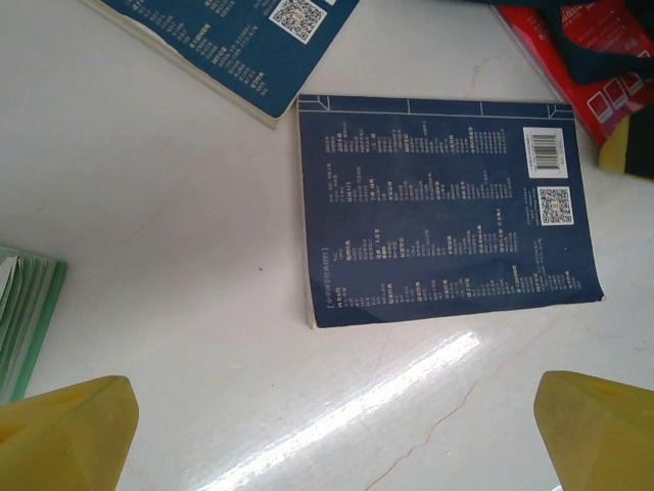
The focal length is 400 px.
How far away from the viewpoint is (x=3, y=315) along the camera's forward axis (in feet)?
0.58

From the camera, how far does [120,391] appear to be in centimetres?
8.8

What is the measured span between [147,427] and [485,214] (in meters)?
0.22

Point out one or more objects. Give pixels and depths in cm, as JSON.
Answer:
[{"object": "pale green packet", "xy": [26, 317], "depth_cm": 18.8}]

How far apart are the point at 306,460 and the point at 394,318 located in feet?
0.30

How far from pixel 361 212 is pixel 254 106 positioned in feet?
0.27

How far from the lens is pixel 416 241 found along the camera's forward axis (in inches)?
9.15

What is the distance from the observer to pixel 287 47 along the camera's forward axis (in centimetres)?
22.2

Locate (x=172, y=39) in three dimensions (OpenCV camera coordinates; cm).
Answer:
(-8.2, -10.7, 20.8)

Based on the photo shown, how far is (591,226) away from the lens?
26.6 centimetres

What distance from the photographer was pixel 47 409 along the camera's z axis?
0.07 meters

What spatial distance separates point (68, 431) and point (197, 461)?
0.520 ft

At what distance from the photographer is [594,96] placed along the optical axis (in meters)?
0.27

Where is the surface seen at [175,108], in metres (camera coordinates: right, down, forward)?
(-0.082, -0.072, 0.215)

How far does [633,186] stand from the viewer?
275mm
